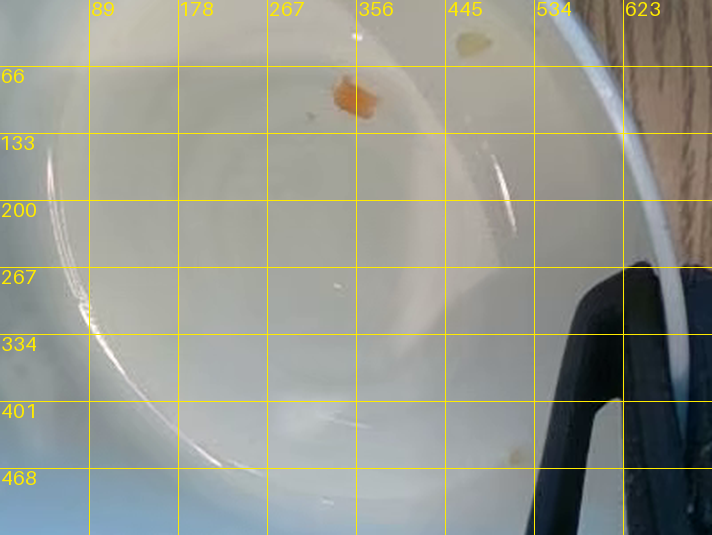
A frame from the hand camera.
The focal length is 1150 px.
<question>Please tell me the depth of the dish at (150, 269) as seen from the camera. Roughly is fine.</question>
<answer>19cm.</answer>
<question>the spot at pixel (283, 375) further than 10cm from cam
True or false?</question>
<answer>True.</answer>
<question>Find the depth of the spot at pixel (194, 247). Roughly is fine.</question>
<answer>19cm.</answer>
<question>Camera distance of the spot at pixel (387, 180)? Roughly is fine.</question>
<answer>17cm.</answer>
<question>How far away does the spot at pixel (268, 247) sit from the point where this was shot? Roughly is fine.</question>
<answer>18cm.</answer>
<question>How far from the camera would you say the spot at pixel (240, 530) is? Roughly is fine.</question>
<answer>19cm.</answer>
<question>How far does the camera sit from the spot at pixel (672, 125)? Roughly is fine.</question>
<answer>59cm.</answer>
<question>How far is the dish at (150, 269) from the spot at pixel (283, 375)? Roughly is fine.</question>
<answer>3cm.</answer>
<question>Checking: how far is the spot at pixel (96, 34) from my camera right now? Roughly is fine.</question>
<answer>17cm.</answer>
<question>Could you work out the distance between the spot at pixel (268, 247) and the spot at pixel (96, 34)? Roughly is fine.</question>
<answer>4cm.</answer>
